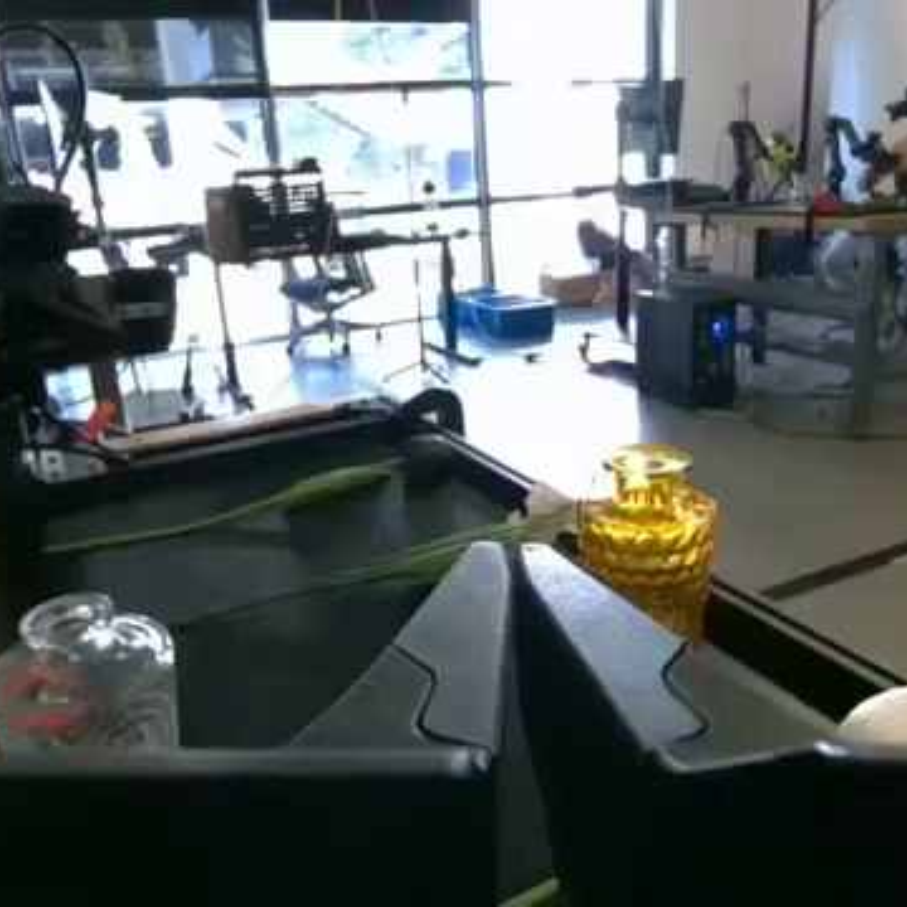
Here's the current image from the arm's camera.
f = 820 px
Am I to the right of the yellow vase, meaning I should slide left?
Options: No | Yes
No
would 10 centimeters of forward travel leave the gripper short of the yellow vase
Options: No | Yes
Yes
